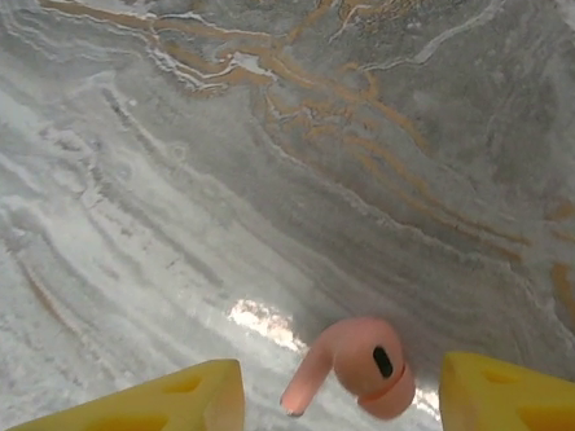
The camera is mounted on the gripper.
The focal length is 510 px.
does the spot at (83, 104) exceed 24 cm in distance from the camera
Reply YES or NO.

NO.

does the counter located at (438, 71) exceed 6.3 cm in distance from the camera
Reply YES or NO.

YES.

does the pink earbud located at (360, 366) exceed 5 cm in distance from the camera
Reply YES or NO.

YES.

